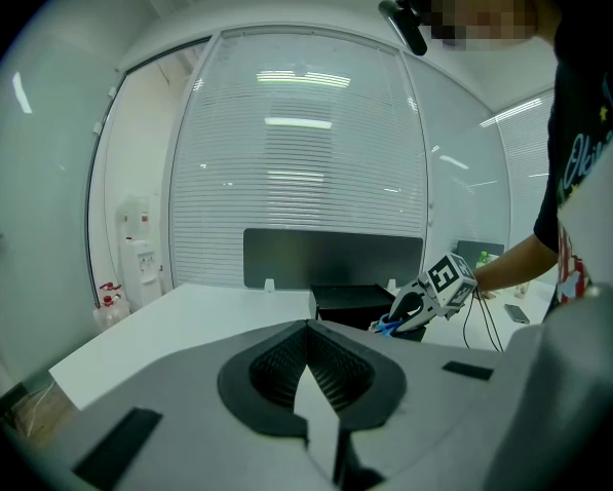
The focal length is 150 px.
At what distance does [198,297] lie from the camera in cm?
48.2

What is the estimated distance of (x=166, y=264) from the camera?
1.834 feet

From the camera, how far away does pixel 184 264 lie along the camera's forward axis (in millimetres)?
575

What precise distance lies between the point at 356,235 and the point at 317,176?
0.289 meters

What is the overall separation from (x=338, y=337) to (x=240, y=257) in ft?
1.931

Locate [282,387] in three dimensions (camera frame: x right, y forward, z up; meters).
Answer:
(-0.013, 0.069, -0.080)

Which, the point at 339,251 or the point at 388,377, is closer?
the point at 388,377

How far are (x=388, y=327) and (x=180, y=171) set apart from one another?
0.926 m

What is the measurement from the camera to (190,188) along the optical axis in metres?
0.545

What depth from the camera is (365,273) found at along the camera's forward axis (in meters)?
0.631

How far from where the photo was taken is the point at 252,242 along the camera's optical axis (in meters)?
0.568

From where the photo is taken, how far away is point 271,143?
22.23 inches

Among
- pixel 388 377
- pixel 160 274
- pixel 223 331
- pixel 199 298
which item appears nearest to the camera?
pixel 388 377

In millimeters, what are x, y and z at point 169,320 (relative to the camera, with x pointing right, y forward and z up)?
(-379, 321, -212)

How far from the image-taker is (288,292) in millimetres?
600

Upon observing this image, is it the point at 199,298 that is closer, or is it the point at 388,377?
the point at 388,377

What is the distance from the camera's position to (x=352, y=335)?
0.085m

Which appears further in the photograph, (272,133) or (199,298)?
(272,133)

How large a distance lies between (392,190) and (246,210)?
645 mm

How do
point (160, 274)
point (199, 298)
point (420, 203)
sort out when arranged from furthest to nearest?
point (420, 203) > point (160, 274) > point (199, 298)

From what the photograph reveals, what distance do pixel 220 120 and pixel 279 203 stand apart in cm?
48.7

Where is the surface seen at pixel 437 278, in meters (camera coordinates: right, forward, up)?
(0.243, 0.234, -0.062)

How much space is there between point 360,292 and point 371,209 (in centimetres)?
36.5
